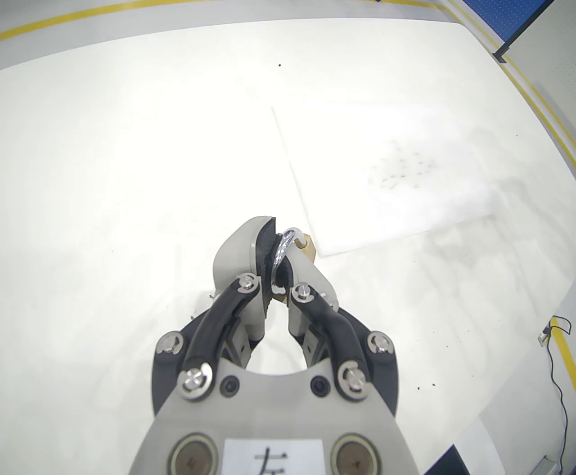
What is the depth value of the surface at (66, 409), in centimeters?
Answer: about 15 cm
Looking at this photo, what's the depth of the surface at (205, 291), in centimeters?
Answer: about 20 cm
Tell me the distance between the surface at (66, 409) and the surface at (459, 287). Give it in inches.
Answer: about 16 in
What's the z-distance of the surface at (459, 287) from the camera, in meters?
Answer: about 0.26 m
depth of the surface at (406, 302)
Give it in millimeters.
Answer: about 235 mm
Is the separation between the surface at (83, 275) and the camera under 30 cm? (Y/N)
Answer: Y
